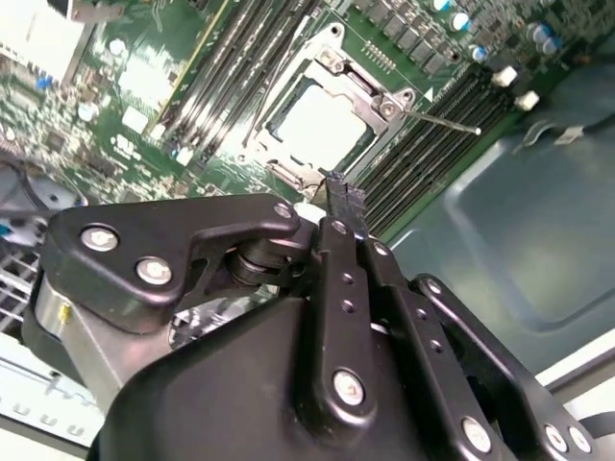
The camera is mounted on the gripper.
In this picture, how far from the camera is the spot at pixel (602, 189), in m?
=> Estimated at 0.160 m.
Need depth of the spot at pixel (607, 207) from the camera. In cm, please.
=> Around 15.3 cm.
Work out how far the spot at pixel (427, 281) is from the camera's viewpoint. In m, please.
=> Close to 0.119 m.
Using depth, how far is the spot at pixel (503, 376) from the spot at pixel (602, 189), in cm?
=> approx 11.5 cm
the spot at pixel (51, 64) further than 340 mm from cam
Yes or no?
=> No
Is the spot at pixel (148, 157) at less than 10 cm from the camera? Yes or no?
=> No
